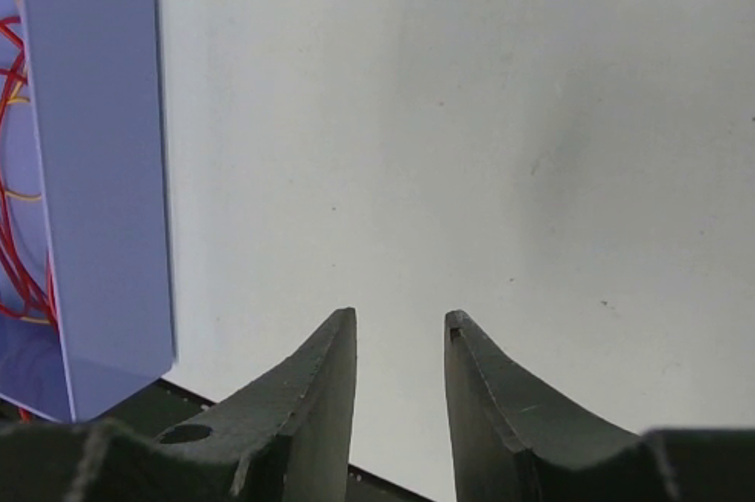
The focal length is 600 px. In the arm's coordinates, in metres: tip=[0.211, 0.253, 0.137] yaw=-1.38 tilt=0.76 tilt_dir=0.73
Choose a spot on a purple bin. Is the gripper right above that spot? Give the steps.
Purple bin: at (81, 146)
Where the gripper would land: (526, 231)
Offset right in the image ≈ -0.192 m
Offset up in the image ≈ 0.035 m
Image right, in the arm's axes = (cos(yaw), sin(yaw)) = (cos(-1.38), sin(-1.38)) = (0.190, -0.982)
Image up, in the arm's axes = (-sin(yaw), cos(yaw)) = (0.982, 0.190)
Move = offset right × image right + offset up × image up = -0.192 × (0.190, -0.982) + 0.035 × (0.982, 0.190) = (-0.002, 0.195) m
Goal = tip + move = (0.211, 0.253) + (-0.002, 0.195) = (0.209, 0.448) m
Length of the move = √((-0.002)² + 0.195²) = 0.195 m
Lined up (within 0.02 m)? 0.195 ≥ 0.02, so no
